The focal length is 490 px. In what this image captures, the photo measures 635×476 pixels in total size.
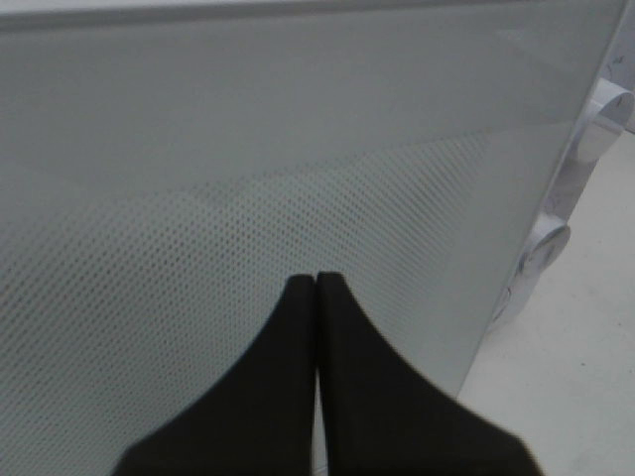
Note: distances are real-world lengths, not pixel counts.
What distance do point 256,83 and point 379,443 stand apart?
85 millimetres

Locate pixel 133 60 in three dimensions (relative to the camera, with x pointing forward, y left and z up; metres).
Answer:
(0.102, 0.038, 0.032)

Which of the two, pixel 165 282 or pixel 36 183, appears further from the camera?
pixel 165 282

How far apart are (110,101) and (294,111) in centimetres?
4.3

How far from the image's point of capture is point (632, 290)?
41.1 cm

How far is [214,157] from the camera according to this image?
12.1 cm

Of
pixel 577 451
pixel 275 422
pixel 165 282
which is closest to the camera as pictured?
pixel 275 422

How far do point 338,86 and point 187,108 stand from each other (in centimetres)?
3.9

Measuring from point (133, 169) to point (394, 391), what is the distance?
0.078 m

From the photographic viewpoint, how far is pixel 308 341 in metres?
0.089

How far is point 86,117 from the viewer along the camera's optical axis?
0.104m

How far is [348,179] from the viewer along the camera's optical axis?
142 mm

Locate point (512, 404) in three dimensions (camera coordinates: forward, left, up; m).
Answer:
(0.314, -0.125, -0.119)

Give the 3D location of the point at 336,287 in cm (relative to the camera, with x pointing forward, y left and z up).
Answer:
(10.9, -0.5, -1.6)

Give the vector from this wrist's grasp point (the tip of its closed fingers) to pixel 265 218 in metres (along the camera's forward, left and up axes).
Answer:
(0.016, 0.014, 0.031)

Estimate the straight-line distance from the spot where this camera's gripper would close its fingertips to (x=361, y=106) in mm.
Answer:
63

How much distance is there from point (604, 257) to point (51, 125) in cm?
46.7

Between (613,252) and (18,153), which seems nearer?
(18,153)

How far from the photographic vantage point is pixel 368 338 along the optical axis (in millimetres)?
87

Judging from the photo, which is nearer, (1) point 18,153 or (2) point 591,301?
(1) point 18,153

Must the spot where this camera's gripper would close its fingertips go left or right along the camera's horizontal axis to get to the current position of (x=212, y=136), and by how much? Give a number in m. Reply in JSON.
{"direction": "left", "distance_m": 0.025}

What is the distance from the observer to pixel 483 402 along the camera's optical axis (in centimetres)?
31.4

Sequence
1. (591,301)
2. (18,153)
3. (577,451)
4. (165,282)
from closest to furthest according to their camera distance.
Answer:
(18,153) < (165,282) < (577,451) < (591,301)

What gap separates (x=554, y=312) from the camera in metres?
0.384

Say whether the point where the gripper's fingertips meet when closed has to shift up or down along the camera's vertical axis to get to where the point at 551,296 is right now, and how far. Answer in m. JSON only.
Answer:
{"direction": "down", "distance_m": 0.033}

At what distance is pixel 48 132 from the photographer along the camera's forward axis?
10.3 cm

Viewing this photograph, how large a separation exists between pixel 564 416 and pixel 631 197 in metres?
0.320
